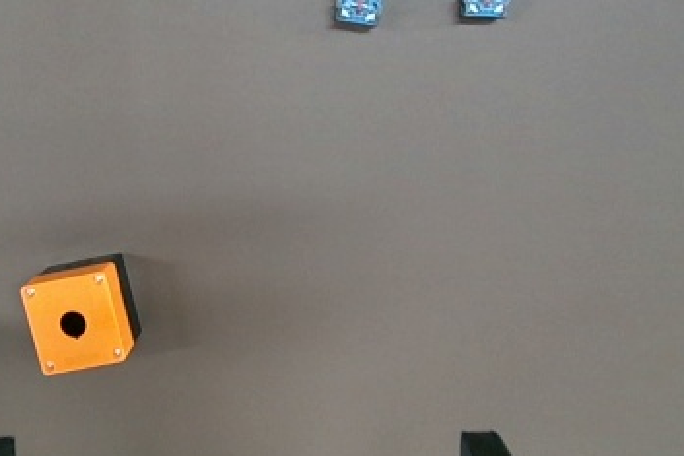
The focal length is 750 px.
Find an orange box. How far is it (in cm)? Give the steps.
Location: (78, 305)
Opposite edges: (30, 327), (132, 304)
Span in the image = √((132 - 30)² + (327 - 304)²) = 105 px
Real span ≈ 8.4 cm
Distance = focal length × real span / span in the image = 750 × 8.4 / 105 = 60.0 cm
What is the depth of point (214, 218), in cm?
65.9
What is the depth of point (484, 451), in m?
0.138
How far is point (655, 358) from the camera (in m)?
0.668
